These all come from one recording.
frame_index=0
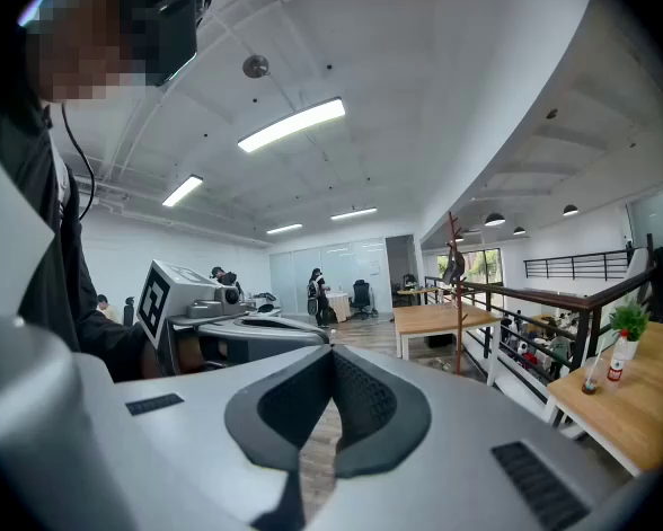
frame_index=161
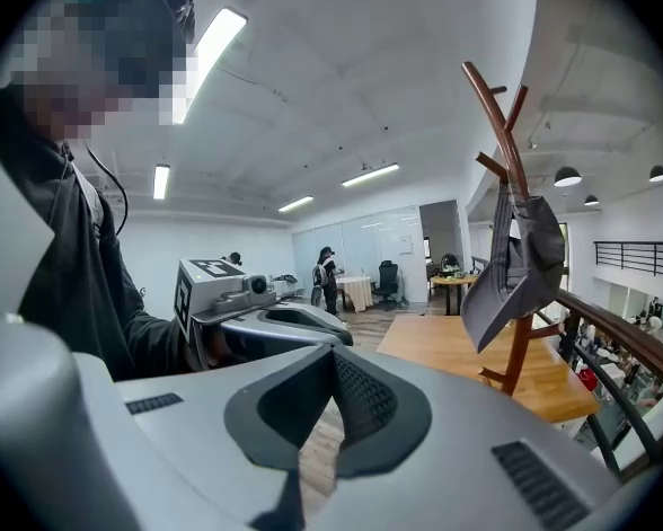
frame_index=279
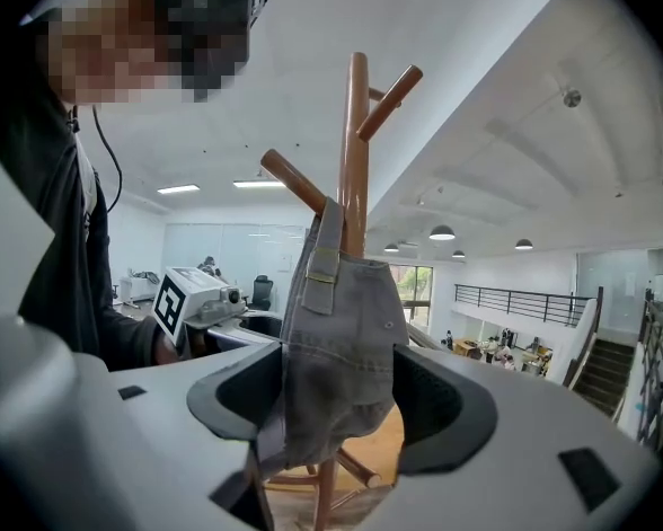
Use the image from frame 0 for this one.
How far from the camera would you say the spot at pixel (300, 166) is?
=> Its depth is about 3.32 m.
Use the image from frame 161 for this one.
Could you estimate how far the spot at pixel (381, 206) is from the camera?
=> Depth: 4.08 m.
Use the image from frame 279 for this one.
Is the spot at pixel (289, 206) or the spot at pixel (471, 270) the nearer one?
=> The spot at pixel (289, 206) is nearer the lens.
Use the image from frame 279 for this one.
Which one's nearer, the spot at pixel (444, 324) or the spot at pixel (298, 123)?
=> Should be the spot at pixel (298, 123).
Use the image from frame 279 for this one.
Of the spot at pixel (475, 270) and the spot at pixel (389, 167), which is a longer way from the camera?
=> It's the spot at pixel (475, 270).
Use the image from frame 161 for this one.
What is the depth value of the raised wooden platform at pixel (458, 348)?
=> The depth is 0.74 m.
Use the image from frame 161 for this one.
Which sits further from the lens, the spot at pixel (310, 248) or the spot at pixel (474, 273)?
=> The spot at pixel (310, 248) sits farther back.
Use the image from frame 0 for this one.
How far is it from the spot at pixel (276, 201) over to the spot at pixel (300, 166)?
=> The distance is about 1.78 m.
